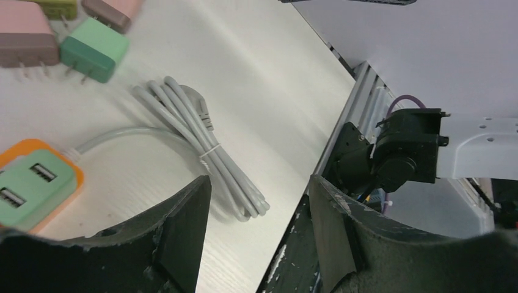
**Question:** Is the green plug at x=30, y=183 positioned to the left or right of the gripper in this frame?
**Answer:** left

